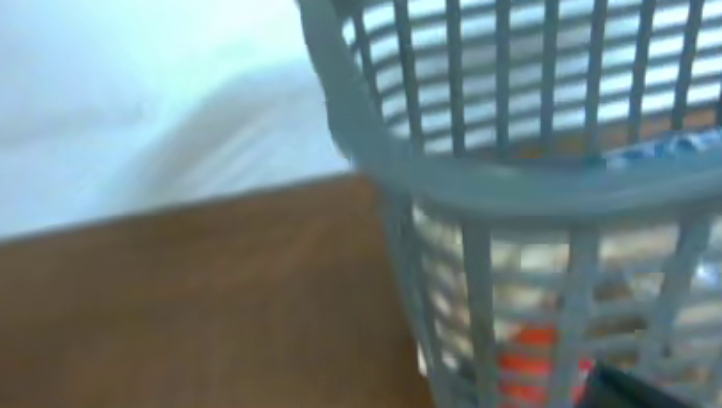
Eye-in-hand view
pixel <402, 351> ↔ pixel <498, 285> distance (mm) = 264
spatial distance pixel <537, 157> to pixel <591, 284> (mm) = 297
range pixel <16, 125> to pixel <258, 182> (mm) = 271
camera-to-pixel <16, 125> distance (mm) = 581
